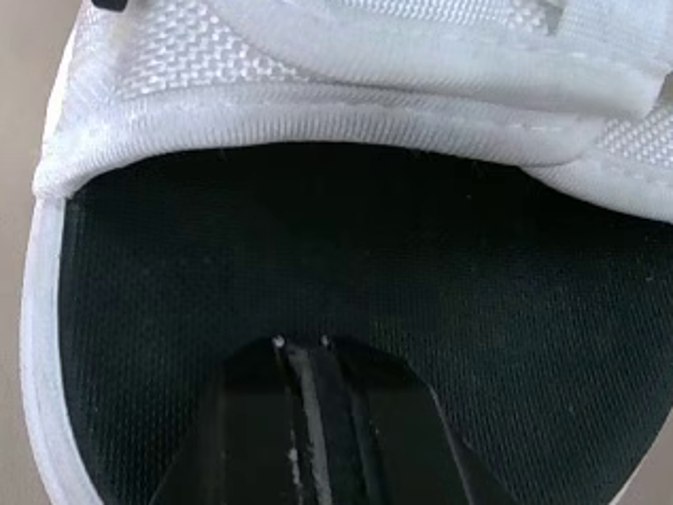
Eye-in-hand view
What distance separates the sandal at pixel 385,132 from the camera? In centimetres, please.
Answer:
Approximately 9.5 cm.
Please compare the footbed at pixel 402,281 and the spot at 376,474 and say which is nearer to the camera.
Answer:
The spot at 376,474 is the nearer one.
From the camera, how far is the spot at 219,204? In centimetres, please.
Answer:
I'd say 9.9 cm.
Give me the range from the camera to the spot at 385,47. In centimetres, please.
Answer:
Maybe 8.8 cm.
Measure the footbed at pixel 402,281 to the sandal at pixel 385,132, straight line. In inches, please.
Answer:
About 0.8 in apart.
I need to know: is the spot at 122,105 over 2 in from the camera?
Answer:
yes
